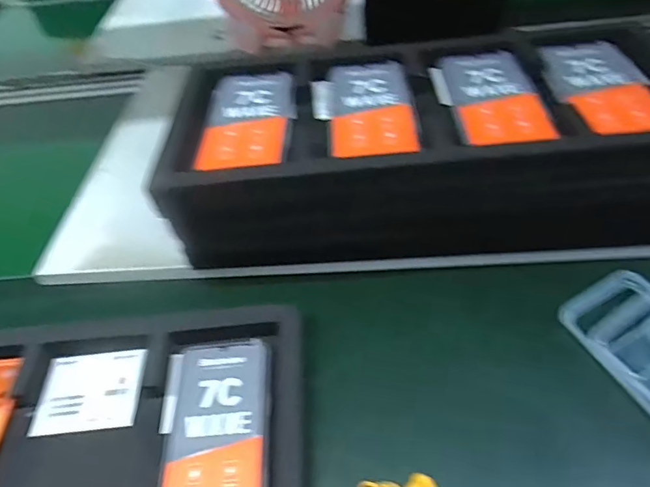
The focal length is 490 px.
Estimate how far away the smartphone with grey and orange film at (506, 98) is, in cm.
46.8
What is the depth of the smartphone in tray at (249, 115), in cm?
47.7
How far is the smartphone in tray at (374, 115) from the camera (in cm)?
47.6
